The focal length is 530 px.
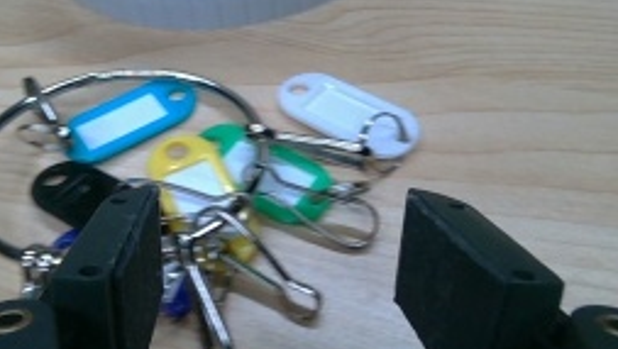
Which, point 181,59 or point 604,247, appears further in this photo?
point 181,59

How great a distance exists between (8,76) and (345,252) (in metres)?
0.14

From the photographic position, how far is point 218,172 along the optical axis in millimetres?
153

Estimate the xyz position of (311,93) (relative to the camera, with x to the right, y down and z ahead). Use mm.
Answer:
(0, -26, 176)

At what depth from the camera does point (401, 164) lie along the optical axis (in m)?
0.16

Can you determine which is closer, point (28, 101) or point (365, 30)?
point (28, 101)

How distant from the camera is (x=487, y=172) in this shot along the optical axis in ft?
0.53

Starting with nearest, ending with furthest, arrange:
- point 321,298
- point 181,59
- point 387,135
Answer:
point 321,298, point 387,135, point 181,59

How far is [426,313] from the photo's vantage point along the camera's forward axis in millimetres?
90

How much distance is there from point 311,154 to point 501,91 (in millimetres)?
66

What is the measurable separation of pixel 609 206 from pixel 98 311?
0.462 ft

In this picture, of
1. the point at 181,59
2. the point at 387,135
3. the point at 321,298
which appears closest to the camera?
the point at 321,298

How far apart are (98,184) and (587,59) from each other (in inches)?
6.38

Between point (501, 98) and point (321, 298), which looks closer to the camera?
point (321, 298)

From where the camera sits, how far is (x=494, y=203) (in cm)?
15.5

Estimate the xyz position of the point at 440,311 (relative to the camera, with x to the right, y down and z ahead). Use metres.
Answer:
(0.020, 0.022, 0.086)

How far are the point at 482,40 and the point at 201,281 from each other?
5.18 inches

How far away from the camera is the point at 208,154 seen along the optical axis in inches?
6.17

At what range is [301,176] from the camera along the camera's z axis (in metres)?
0.15

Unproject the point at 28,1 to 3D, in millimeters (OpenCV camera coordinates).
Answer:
(-118, -73, 214)

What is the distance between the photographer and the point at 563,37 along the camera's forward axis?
196 mm

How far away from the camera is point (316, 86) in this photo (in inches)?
7.03

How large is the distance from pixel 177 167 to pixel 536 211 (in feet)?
0.33
